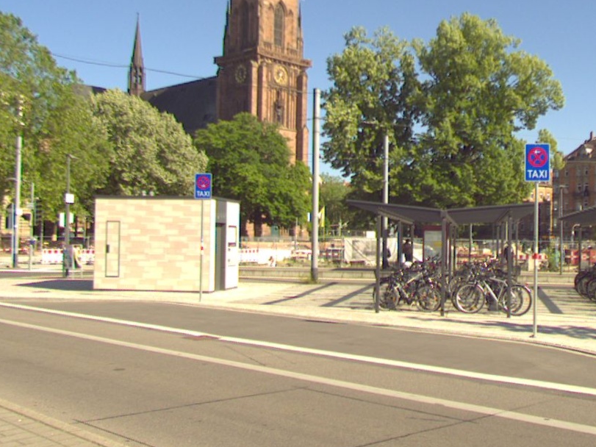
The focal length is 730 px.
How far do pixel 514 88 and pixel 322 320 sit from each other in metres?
52.1

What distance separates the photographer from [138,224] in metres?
23.2

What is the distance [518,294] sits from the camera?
653 inches

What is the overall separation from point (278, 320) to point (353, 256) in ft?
109

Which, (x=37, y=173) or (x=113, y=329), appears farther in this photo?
(x=37, y=173)

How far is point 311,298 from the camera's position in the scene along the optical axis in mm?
22615

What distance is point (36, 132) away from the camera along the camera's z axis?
216 ft

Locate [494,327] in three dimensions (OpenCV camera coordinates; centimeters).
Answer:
(385, 198, 1398)

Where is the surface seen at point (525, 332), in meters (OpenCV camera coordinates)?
(4.19, 1.96, 13.13)

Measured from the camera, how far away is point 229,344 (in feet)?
39.0

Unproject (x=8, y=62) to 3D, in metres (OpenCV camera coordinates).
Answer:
(-24.51, -13.43, 66.80)

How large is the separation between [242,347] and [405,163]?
52.1m

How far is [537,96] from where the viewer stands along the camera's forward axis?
62.2 m

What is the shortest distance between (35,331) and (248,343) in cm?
408

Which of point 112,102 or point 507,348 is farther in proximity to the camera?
point 112,102

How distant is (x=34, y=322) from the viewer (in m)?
15.2

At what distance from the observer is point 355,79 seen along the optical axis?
209 ft

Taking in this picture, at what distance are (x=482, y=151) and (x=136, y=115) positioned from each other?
34.4 metres

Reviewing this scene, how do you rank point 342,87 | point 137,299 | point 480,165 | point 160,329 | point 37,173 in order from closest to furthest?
point 160,329 < point 137,299 < point 480,165 < point 342,87 < point 37,173

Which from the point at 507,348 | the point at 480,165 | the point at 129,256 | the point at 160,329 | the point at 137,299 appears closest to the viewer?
the point at 507,348

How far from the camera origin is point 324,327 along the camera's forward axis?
542 inches

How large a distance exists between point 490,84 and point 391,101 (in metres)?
11.8

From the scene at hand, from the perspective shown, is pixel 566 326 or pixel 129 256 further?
pixel 129 256
